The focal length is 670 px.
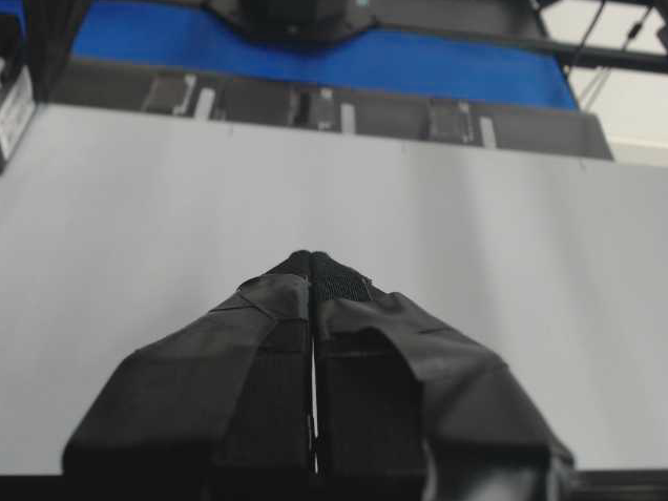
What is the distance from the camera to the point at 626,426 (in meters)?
0.27

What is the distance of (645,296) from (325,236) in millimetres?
158

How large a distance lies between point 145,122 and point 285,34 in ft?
1.29

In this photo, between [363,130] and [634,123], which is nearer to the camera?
[363,130]

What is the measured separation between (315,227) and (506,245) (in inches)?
3.80

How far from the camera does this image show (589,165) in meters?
0.39

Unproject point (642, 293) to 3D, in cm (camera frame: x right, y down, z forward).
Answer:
(15.0, 2.1, 32.6)

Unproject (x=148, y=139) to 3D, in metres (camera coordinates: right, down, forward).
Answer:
(-0.098, -0.059, 0.350)

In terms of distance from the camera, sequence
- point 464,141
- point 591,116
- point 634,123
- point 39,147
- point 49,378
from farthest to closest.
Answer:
point 634,123 > point 591,116 > point 464,141 > point 39,147 > point 49,378

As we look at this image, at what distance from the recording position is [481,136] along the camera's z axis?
485mm

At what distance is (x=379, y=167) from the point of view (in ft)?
1.19

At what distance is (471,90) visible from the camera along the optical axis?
0.71m

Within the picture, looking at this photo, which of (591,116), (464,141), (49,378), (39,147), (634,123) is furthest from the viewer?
(634,123)

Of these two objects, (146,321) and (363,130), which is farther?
(363,130)

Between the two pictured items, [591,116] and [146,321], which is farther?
[591,116]

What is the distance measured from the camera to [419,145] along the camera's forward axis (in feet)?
1.25

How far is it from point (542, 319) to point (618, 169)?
0.445 ft

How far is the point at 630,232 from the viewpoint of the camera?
35.5 centimetres

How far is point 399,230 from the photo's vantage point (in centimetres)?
33.1

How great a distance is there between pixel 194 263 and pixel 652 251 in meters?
0.23

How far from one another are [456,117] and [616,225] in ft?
0.56

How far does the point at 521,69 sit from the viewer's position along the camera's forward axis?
753 millimetres

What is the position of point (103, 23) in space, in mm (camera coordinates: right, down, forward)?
(-240, -237, 689)
